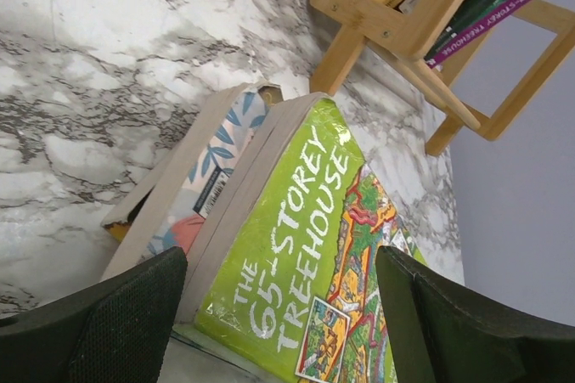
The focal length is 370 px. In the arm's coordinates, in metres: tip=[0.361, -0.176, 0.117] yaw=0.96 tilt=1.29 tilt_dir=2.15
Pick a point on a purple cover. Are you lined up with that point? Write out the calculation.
Purple cover: pixel (496, 19)
Spot straight below the gripper: (254, 256)
Error right in the picture ≈ 0.280 m
Error up in the picture ≈ 0.267 m
Picture right, in the arm's axes = (cos(yaw), sin(yaw)) = (cos(0.96), sin(0.96)) = (0.574, 0.819)
Picture up, in the arm's axes = (-sin(yaw), cos(yaw)) = (-0.819, 0.574)
Move = error right · picture right + error up · picture up = 0.280 · (0.574, 0.819) + 0.267 · (-0.819, 0.574) = (-0.058, 0.383) m
New position = tip + move = (0.361, -0.176) + (-0.058, 0.383) = (0.303, 0.207) m
Length of the move = √((-0.058)² + 0.383²) = 0.387 m
Lined up (within 0.02 m)? 0.387 ≥ 0.02, so no
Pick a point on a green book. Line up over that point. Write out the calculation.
Green book: pixel (280, 310)
Spot straight below the gripper: (254, 256)
Error right in the picture ≈ 0.019 m
Error up in the picture ≈ -0.023 m
Picture right, in the arm's axes = (cos(yaw), sin(yaw)) = (cos(0.96), sin(0.96)) = (0.574, 0.819)
Picture up, in the arm's axes = (-sin(yaw), cos(yaw)) = (-0.819, 0.574)
Move = error right · picture right + error up · picture up = 0.019 · (0.574, 0.819) + (-0.023) · (-0.819, 0.574) = (0.030, 0.002) m
New position = tip + move = (0.361, -0.176) + (0.030, 0.002) = (0.391, -0.174) m
Length of the move = √(0.030² + 0.002²) = 0.030 m
Lined up already (within 0.02 m)? 0.030 ≥ 0.02, so no
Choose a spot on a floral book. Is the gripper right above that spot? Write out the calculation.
Floral book: pixel (155, 220)
Spot straight below the gripper: (254, 256)
Error right in the picture ≈ -0.029 m
Error up in the picture ≈ 0.015 m
Picture right, in the arm's axes = (cos(yaw), sin(yaw)) = (cos(0.96), sin(0.96)) = (0.574, 0.819)
Picture up, in the arm's axes = (-sin(yaw), cos(yaw)) = (-0.819, 0.574)
Move = error right · picture right + error up · picture up = -0.029 · (0.574, 0.819) + 0.015 · (-0.819, 0.574) = (-0.029, -0.015) m
New position = tip + move = (0.361, -0.176) + (-0.029, -0.015) = (0.332, -0.191) m
Length of the move = √((-0.029)² + (-0.015)²) = 0.033 m
Lined up (within 0.02 m)? 0.033 ≥ 0.02, so no
